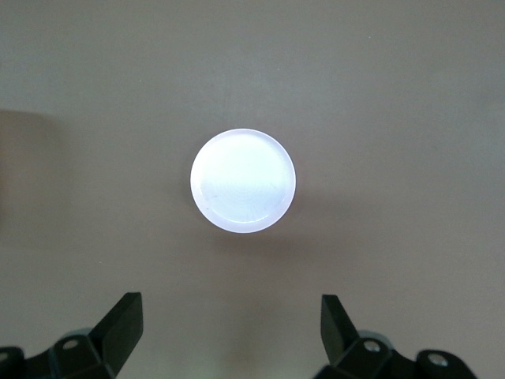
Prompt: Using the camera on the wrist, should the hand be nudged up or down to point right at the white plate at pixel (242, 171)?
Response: Up

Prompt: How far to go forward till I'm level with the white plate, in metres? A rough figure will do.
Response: 0.39m

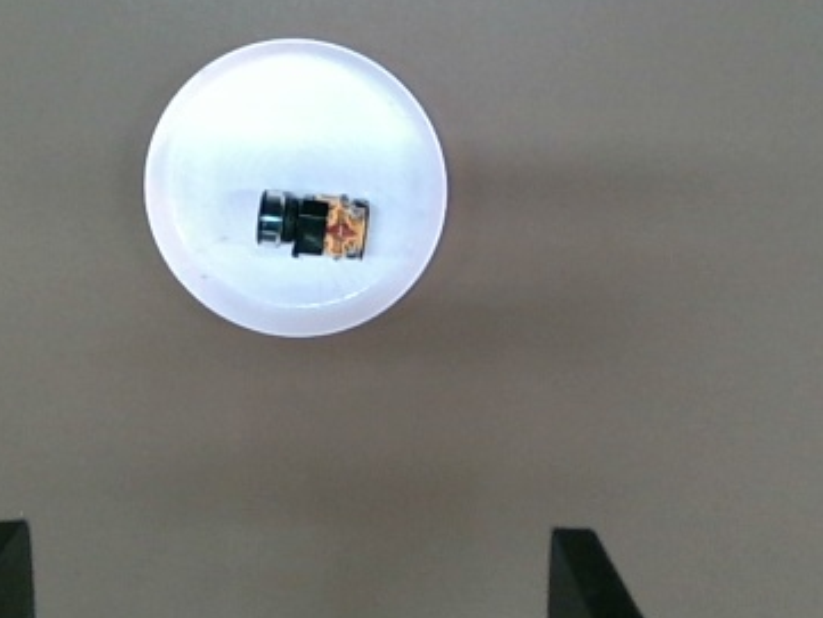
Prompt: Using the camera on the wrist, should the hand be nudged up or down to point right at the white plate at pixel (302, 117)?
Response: Up

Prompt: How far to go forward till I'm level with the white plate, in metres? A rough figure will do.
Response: 0.38m

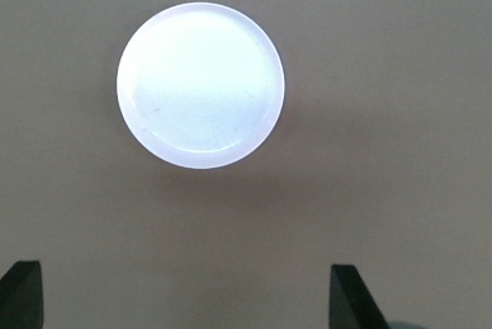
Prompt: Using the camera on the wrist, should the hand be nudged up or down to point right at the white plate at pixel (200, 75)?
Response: Up

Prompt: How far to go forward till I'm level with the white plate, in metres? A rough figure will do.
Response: 0.39m

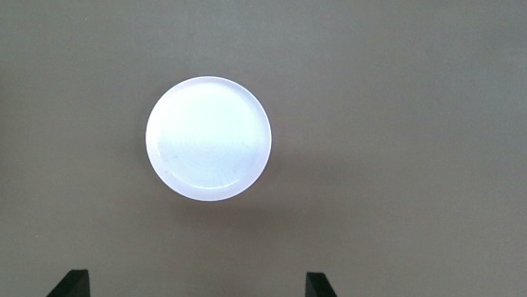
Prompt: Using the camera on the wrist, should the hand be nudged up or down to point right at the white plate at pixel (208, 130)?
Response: Up

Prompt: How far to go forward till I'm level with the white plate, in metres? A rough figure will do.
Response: 0.39m

